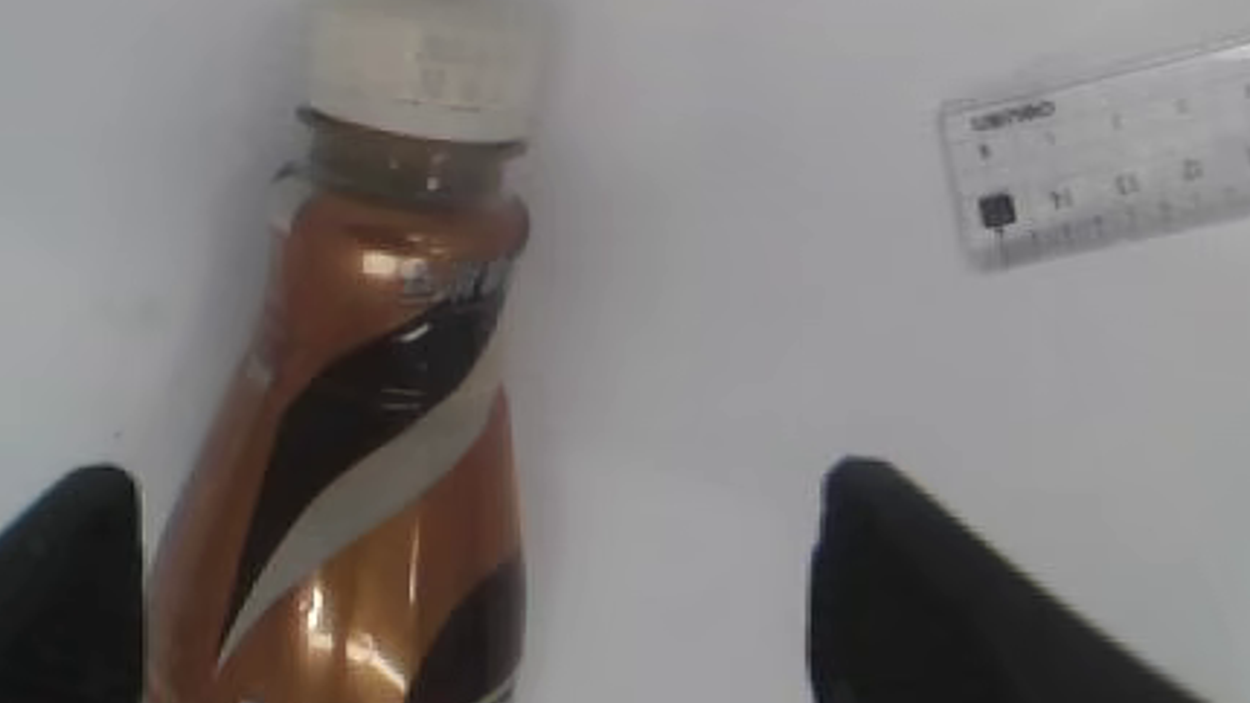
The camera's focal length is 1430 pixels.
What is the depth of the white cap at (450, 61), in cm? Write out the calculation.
Real size ~ 3.1 cm
Edges: (313, 42), (534, 73)
Apparent size = sqrt((534 - 313)**2 + (73 - 42)**2) = 223 px
Depth = focal length * real size / apparent size = 1430 * 3.1 / 223 = 19.9 cm
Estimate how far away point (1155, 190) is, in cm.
23.3
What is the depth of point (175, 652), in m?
0.20
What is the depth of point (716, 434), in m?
0.25
